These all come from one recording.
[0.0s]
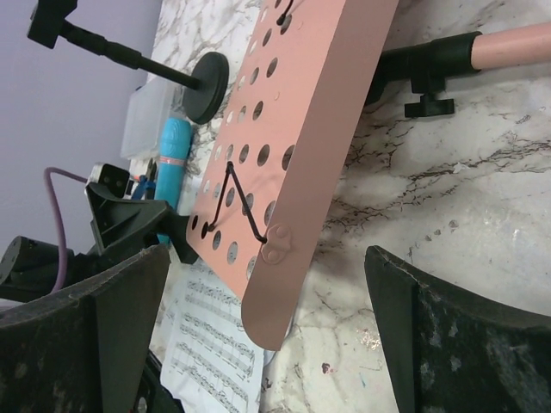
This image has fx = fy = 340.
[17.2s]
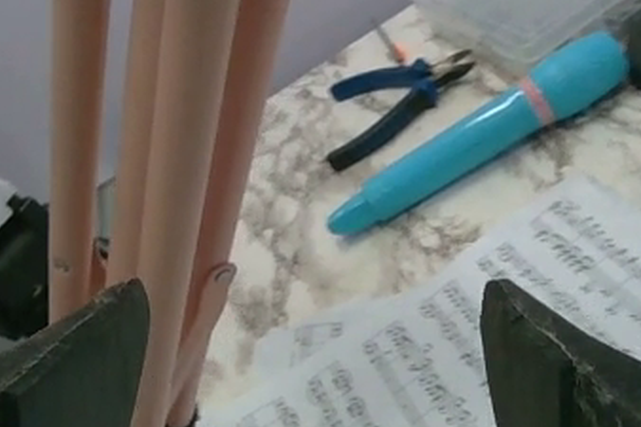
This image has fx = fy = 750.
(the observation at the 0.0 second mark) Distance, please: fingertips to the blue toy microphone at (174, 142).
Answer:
~41.0 cm
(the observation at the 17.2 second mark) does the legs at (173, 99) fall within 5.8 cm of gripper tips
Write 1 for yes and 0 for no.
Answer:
0
